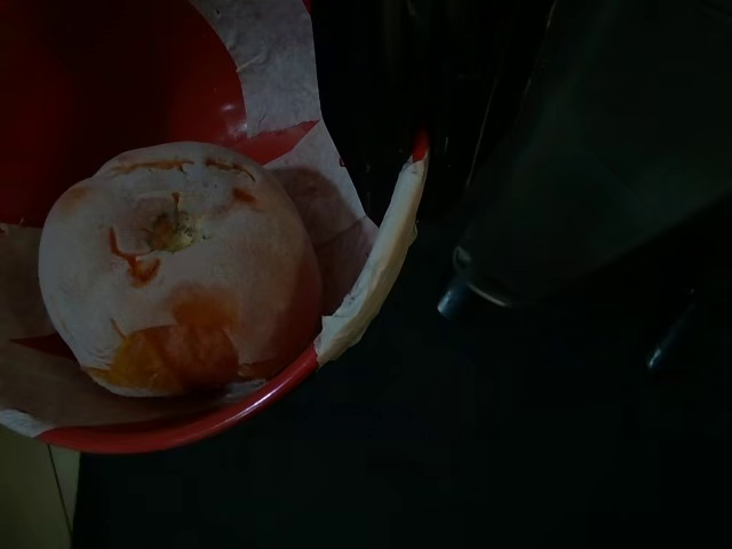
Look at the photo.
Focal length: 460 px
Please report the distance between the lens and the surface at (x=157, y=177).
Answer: Around 10.4 cm
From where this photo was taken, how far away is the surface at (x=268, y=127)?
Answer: Around 13.9 cm
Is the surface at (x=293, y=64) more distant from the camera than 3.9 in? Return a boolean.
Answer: True
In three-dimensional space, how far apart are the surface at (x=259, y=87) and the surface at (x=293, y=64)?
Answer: Around 1.4 cm
